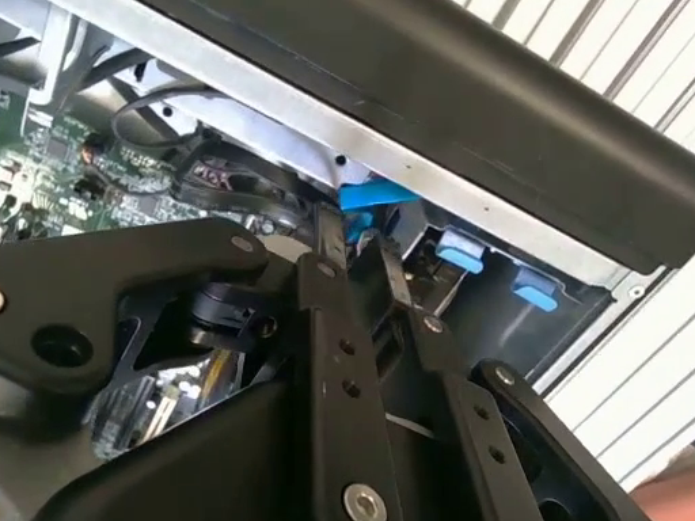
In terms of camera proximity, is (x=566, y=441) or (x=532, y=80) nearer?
(x=566, y=441)

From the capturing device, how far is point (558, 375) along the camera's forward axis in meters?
0.202

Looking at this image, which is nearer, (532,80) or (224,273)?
(224,273)

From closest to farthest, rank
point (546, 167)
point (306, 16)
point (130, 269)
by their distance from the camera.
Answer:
point (130, 269) < point (306, 16) < point (546, 167)

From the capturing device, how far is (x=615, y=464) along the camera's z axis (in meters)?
0.474

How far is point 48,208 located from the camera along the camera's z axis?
330 mm

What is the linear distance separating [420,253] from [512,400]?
0.089 m

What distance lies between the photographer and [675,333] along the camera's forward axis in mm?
400

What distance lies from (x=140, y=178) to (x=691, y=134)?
331 mm

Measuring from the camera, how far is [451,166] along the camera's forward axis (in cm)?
15.9

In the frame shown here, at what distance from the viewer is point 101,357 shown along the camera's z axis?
69 mm

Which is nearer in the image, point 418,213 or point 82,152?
point 418,213

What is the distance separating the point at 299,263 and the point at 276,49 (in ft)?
0.205

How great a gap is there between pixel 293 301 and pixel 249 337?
13mm

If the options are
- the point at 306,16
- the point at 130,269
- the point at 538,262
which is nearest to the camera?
the point at 130,269

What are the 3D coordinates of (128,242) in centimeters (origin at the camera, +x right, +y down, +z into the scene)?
(-3.8, -0.3, 9.2)

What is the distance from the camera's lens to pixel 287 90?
0.488 feet

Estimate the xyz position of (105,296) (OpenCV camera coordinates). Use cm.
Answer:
(-3.6, 0.5, 7.8)

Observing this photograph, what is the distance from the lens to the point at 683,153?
0.545 ft

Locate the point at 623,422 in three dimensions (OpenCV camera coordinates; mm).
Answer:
(228, 134, 448)

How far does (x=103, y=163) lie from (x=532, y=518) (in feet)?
1.016

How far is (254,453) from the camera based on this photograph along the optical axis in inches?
2.90

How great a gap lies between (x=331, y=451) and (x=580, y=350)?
0.498 feet
